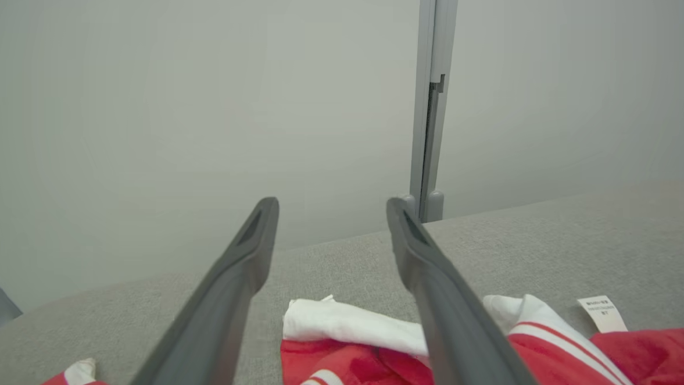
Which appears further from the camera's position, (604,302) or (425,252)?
(604,302)

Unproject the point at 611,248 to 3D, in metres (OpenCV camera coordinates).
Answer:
(0.289, 0.060, 0.297)

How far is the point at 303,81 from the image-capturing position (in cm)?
49.8

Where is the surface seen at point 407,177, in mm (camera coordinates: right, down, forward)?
(146, -34, 632)

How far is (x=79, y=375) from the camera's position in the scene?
0.678 ft

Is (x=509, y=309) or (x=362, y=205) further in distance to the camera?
(x=362, y=205)

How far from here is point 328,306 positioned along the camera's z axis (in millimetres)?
216

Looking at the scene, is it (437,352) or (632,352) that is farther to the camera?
(632,352)

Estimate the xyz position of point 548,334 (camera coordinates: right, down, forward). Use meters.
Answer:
(0.114, 0.078, 0.155)

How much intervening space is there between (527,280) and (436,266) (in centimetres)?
25.5

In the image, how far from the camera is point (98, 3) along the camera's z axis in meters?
0.392

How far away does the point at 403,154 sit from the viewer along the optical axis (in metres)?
0.604

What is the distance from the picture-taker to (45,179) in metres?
0.495

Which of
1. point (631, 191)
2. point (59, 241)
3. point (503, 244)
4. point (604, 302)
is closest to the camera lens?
point (604, 302)

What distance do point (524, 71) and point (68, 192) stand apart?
2.996 feet

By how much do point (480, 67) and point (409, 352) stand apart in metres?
0.549

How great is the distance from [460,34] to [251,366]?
0.585 m

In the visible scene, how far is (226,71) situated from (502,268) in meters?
0.485

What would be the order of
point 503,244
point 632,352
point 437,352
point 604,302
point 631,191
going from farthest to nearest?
point 631,191 > point 503,244 > point 604,302 > point 632,352 > point 437,352

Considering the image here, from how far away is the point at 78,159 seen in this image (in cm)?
49.0

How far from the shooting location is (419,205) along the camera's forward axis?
679mm

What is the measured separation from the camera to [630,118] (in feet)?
2.176

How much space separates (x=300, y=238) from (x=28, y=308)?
65.2 cm
